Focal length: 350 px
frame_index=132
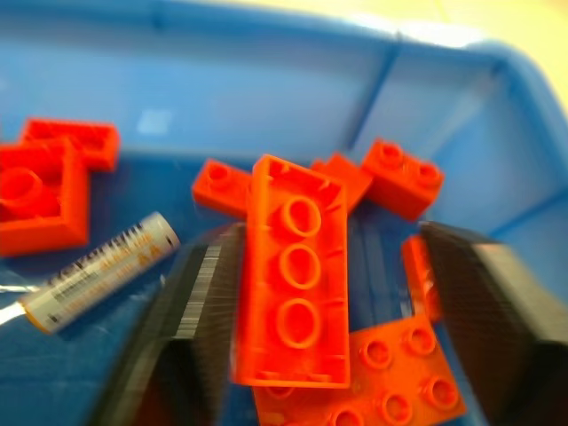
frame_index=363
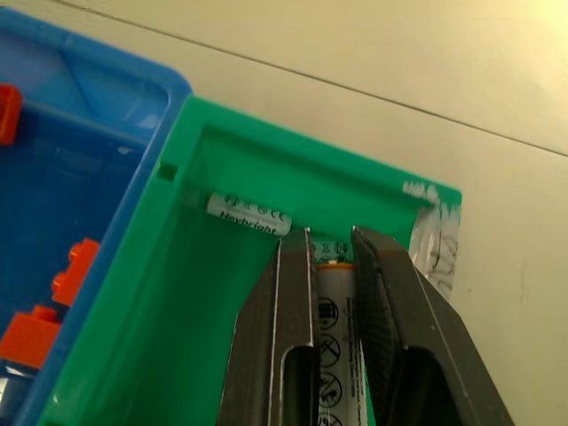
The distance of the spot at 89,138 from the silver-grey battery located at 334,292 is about 165 millimeters.
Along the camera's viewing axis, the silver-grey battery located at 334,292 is 84 millimeters out.
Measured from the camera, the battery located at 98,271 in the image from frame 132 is 115 millimeters away.
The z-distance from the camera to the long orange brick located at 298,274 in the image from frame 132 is 101 millimeters.
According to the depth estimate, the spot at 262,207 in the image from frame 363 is 180 millimeters from the camera.
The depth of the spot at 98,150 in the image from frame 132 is 133 millimeters.
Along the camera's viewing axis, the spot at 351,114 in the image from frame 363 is 241 millimeters out.
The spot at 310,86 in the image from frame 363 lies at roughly 237 millimeters from the camera.
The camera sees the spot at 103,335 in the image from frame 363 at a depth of 104 millimeters.
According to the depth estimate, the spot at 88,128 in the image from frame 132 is 131 millimeters from the camera.
